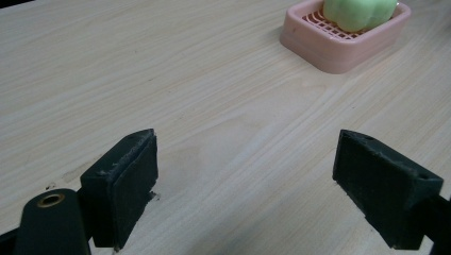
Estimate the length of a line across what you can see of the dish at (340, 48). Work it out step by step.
Actual size ~ 12.5 cm
Opposite edges: (280, 35), (396, 39)
Size in pixels = sqrt((396 - 280)**2 + (39 - 35)**2) = 116 px
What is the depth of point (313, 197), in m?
0.151
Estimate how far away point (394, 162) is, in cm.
6.9
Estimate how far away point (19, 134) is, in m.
0.179
